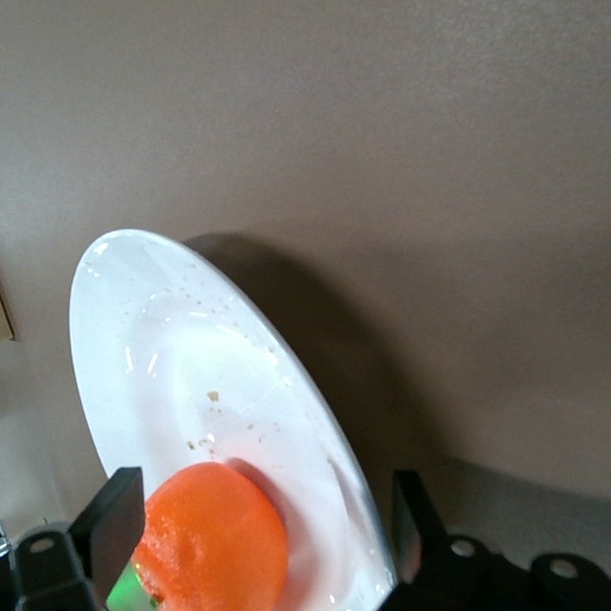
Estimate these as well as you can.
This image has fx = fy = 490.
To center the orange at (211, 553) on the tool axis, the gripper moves 3 cm to the left and 4 cm down.
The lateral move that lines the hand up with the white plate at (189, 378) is 5 cm to the left.
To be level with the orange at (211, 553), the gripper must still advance 3 cm.
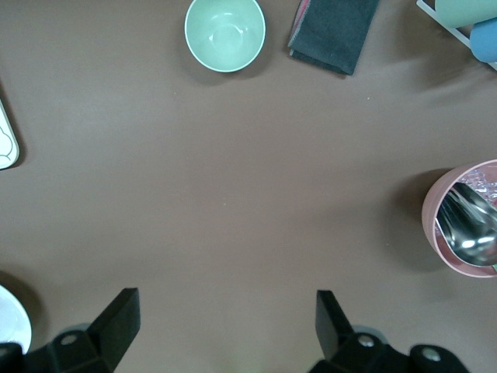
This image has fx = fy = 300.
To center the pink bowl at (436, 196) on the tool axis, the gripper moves 31 cm to the right and 1 cm up.
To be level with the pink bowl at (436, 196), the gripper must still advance 32 cm.
